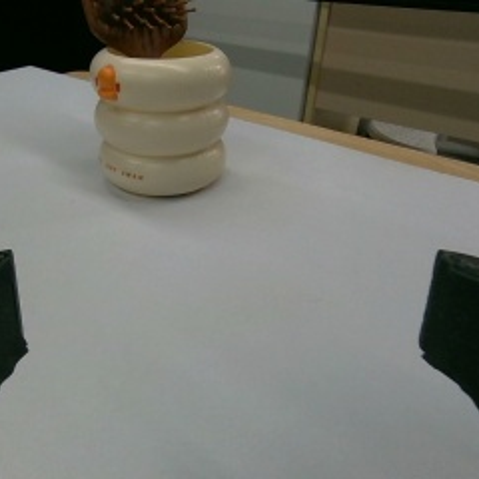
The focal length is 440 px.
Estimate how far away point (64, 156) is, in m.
0.40
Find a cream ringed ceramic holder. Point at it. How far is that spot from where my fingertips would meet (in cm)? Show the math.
Where the fingertips would meet: pixel (215, 264), depth ≈ 11.2 cm
Cream ringed ceramic holder: pixel (162, 112), depth ≈ 29.4 cm
Forward = object depth - fingertip depth = 29.4 - 11.2 = 18.2 cm
Right of the fingertips ≈ -2.1 cm
Down from the fingertips ≈ -9.2 cm
Straight-line distance = sqrt(forward^2 + right^2 + down^2) = sqrt(18.2^2 + (-2.1)^2 + (-9.2)^2) = 20.5 cm
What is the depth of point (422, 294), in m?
0.24
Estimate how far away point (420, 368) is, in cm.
19.9
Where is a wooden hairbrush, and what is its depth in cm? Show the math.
Position in the image: (138, 24)
Edges: (90, 28), (186, 28)
Size in the image = 186 - 90 = 96 px
Actual size ≈ 6.9 cm
Depth = focal length * actual size / size in the image = 440 * 6.9 / 96 = 31.6 cm
